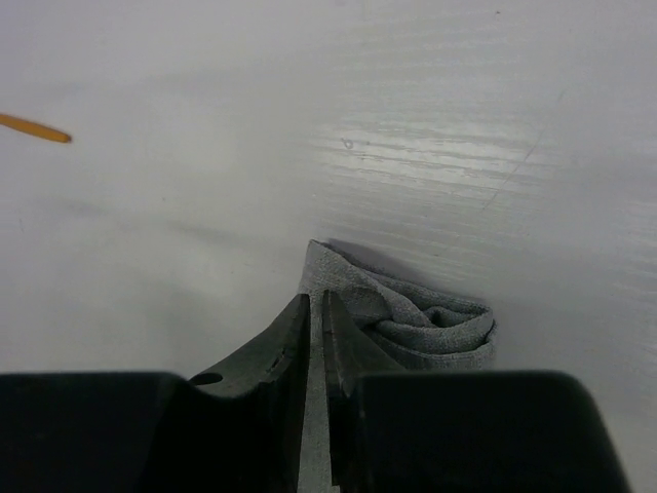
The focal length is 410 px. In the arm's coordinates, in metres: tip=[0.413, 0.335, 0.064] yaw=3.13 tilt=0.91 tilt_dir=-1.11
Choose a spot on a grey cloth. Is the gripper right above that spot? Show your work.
Grey cloth: at (427, 329)
Going straight down, the gripper lands at: (343, 292)
Gap right in the picture: about 0.036 m
Gap up in the picture: about -0.011 m
Picture right, in the arm's axes = (cos(yaw), sin(yaw)) = (cos(3.13), sin(3.13)) = (-1.000, 0.012)
Picture up, in the arm's axes = (-sin(yaw), cos(yaw)) = (-0.012, -1.000)
Move = gap right * picture right + gap up * picture up = 0.036 * (-1.000, 0.012) + (-0.011) * (-0.012, -1.000) = (-0.036, 0.011) m
New position = tip + move = (0.413, 0.335) + (-0.036, 0.011) = (0.377, 0.346) m
Length of the move = sqrt((-0.036)^2 + 0.011^2) = 0.038 m
Lined up (within 0.02 m)? 0.038 >= 0.02, so no
